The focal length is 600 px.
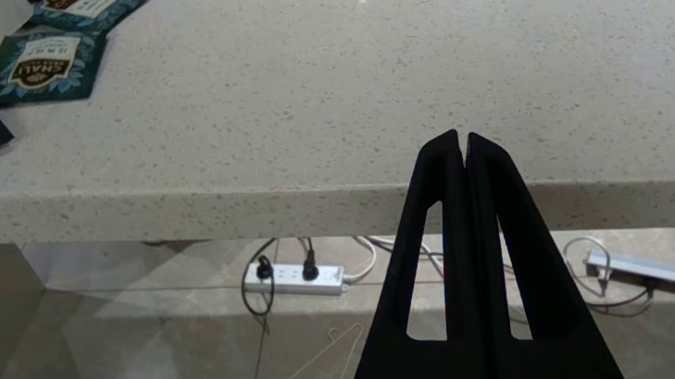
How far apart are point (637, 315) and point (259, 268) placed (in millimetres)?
813

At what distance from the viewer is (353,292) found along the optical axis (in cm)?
131.4

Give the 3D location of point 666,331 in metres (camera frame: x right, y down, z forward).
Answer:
(0.667, 0.292, 1.161)

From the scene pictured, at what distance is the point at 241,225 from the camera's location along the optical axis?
0.353 m

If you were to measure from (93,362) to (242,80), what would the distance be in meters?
1.040

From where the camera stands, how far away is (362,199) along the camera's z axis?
1.101 ft

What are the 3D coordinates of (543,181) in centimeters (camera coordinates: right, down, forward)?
(11.4, -0.4, 32.6)

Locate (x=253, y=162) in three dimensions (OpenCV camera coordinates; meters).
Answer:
(-0.048, -0.015, 0.357)

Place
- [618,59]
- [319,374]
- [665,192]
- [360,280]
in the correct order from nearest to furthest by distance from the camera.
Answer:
[665,192], [618,59], [319,374], [360,280]

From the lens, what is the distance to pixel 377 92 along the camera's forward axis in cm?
40.0

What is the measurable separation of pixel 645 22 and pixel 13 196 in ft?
1.466

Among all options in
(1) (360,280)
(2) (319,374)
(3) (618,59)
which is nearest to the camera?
(3) (618,59)

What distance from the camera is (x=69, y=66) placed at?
0.434 m

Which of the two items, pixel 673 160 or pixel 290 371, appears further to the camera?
pixel 290 371

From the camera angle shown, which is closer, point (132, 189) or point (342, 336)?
point (132, 189)

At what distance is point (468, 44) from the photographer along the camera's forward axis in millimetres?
438

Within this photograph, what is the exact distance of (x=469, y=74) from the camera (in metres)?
0.409

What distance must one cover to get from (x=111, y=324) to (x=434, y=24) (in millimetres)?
1102

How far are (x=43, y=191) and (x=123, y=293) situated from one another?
1095mm

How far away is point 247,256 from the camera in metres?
1.412

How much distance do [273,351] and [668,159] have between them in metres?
1.024

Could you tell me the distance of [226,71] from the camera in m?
0.431

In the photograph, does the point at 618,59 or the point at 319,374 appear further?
the point at 319,374
